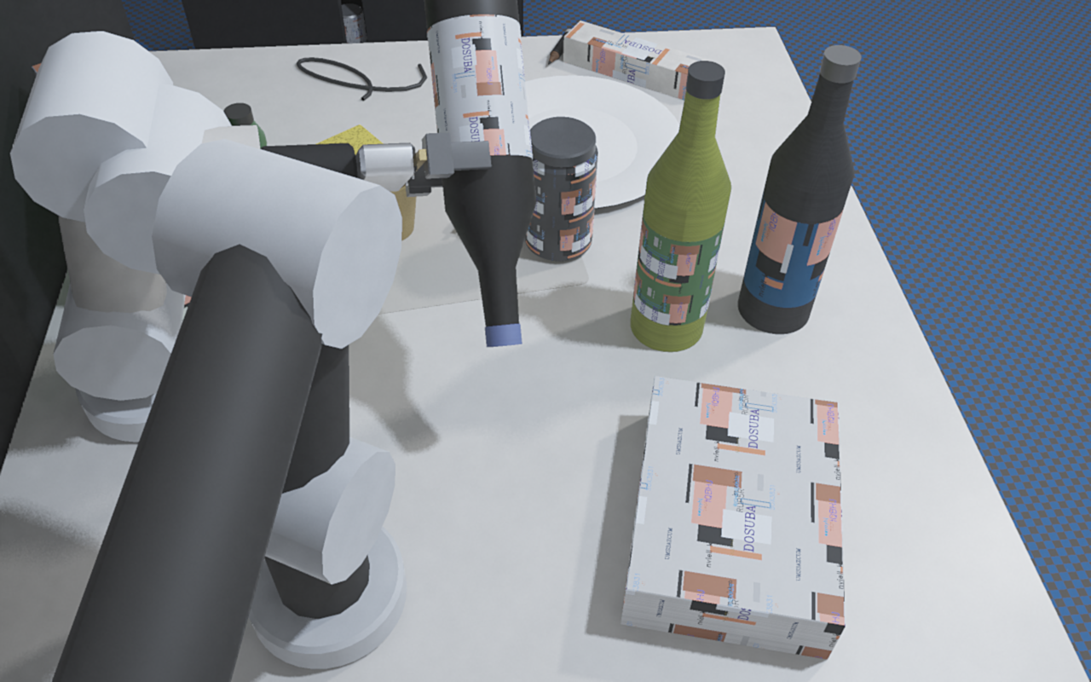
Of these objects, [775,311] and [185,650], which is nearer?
[185,650]

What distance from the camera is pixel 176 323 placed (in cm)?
85.7

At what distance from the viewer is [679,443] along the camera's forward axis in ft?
2.736

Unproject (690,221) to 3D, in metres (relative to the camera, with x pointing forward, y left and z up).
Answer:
(0.853, -0.127, 0.105)

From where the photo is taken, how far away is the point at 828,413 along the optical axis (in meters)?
0.858

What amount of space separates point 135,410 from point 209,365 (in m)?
0.449

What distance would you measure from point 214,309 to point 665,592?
411 mm

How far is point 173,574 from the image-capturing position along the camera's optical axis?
0.429 meters

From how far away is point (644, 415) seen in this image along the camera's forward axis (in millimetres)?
928

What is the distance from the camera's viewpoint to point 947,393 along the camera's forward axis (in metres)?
0.952

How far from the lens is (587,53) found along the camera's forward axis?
4.278 feet

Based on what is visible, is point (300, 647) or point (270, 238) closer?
point (270, 238)

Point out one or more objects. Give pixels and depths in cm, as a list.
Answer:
- box [628,59]: 127.8 cm

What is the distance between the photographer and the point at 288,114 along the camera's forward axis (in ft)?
4.081

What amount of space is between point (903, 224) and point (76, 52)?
76.20 inches

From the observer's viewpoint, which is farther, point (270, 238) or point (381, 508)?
point (381, 508)

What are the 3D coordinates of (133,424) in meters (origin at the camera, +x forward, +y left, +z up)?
(0.876, 0.371, -0.076)

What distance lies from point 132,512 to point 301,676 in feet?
1.170
